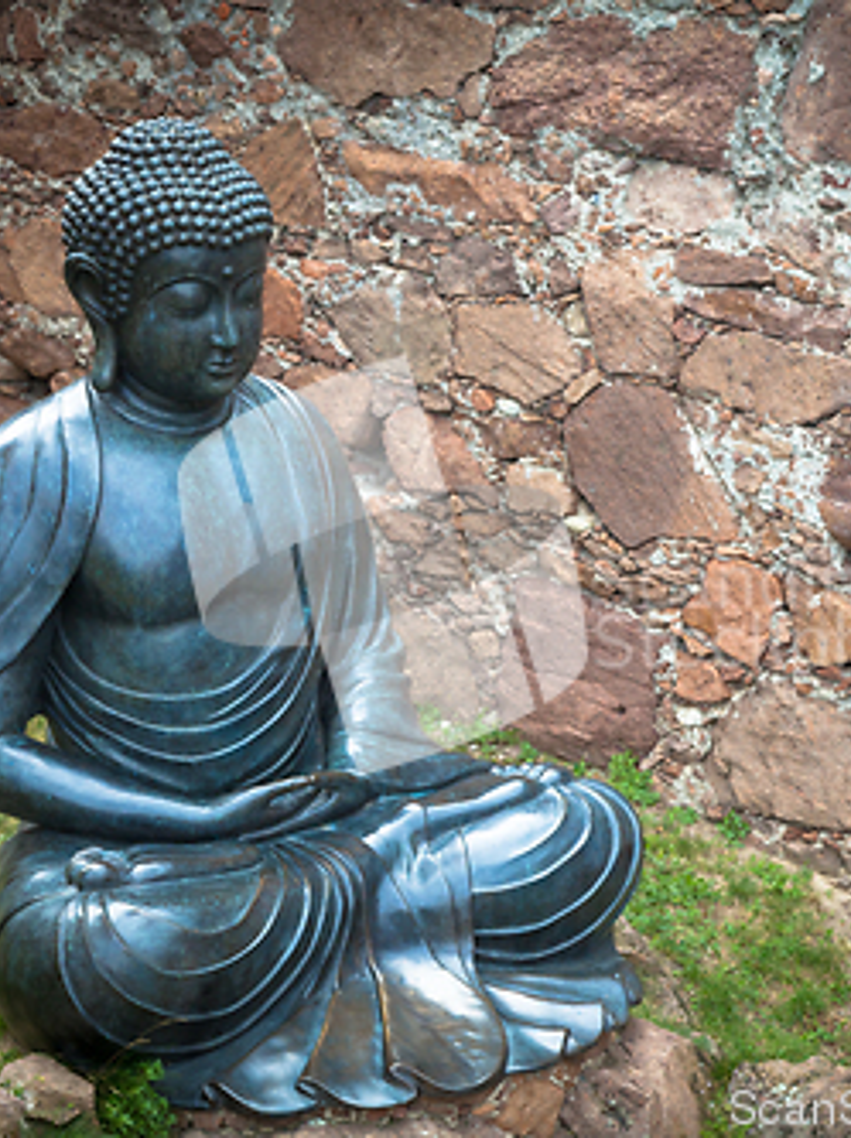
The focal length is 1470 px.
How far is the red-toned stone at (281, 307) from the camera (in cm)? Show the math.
Opposite edges: (278, 270), (278, 337)
Physical span ≈ 23.6 cm
Apparent span = 337 − 270 = 67 px
Depth = focal length × physical span ÷ apparent span = 1470 × 23.6 ÷ 67 = 517.8 cm
